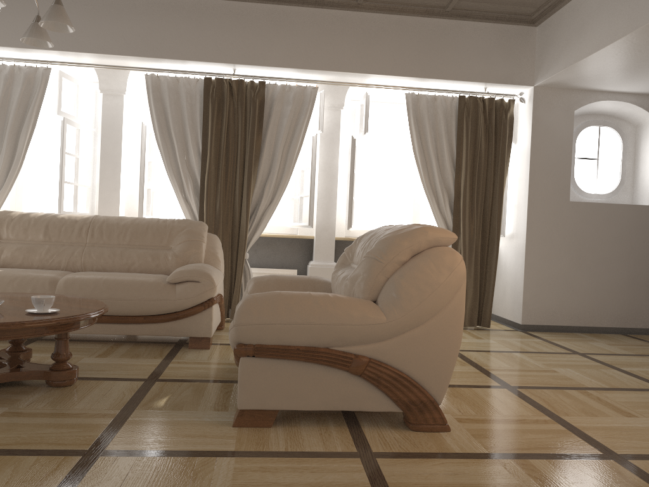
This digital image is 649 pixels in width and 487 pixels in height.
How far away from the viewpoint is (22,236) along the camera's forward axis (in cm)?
429

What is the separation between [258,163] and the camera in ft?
17.1

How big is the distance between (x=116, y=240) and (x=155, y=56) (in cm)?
172

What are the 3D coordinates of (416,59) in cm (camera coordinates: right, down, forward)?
(84, -169, 516)

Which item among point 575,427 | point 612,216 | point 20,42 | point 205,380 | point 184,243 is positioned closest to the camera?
point 575,427

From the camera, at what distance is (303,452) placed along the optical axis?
2128mm

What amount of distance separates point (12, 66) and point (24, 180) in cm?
129

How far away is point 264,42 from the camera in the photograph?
502cm

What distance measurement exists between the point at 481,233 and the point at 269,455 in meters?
3.86

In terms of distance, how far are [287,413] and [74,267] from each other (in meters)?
2.48

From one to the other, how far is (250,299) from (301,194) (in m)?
3.43

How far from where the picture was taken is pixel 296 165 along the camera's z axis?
6.08 metres

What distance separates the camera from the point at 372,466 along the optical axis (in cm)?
203

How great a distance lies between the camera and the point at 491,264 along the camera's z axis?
5351 millimetres

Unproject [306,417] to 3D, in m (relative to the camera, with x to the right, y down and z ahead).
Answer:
(-0.08, 0.78, 2.53)

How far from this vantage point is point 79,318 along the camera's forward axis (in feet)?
8.71

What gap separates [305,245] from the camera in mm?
5997

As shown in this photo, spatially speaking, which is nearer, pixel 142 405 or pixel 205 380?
pixel 142 405

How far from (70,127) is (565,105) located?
4.94 meters

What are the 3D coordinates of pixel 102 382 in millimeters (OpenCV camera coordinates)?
(-1162, 727, 2949)

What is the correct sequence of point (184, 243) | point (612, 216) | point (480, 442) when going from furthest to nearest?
point (612, 216), point (184, 243), point (480, 442)

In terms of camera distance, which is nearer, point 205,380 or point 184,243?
point 205,380

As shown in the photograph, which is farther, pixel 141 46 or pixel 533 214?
pixel 533 214
